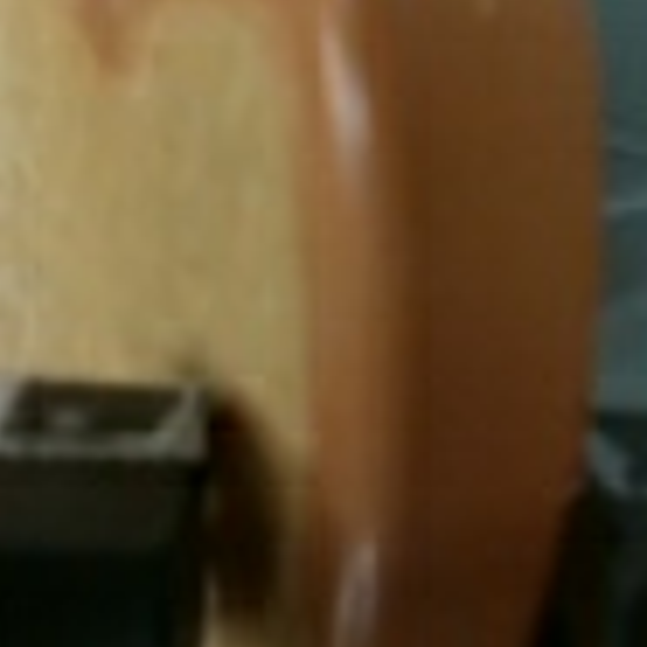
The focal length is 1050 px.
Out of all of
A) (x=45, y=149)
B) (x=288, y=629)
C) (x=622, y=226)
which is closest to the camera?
(x=288, y=629)

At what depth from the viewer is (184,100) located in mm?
73

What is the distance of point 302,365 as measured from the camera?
65 millimetres

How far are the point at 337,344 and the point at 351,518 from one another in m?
0.01

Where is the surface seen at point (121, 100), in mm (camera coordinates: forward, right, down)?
(81, -16, -17)

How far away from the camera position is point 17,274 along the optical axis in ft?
0.33

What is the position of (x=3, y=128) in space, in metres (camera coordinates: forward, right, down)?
(0.104, -0.031, -0.019)

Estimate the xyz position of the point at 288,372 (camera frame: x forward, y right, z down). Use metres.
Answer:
(0.066, -0.002, 0.003)

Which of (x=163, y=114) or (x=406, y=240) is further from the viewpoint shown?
(x=163, y=114)

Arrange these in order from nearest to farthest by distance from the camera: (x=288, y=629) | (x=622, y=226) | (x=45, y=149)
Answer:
1. (x=288, y=629)
2. (x=45, y=149)
3. (x=622, y=226)

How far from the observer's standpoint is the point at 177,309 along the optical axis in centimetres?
7.2

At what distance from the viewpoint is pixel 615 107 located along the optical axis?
0.15m

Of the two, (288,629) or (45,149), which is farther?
(45,149)

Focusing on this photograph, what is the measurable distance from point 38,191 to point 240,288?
4.3 cm

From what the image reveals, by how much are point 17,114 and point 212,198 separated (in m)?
0.04

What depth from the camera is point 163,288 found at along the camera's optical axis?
75 millimetres

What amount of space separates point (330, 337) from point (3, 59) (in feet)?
0.18

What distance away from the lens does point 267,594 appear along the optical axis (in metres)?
0.07

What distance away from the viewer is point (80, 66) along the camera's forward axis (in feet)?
0.28

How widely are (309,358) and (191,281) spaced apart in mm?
13

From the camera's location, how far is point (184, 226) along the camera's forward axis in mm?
75

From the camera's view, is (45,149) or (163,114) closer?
(163,114)
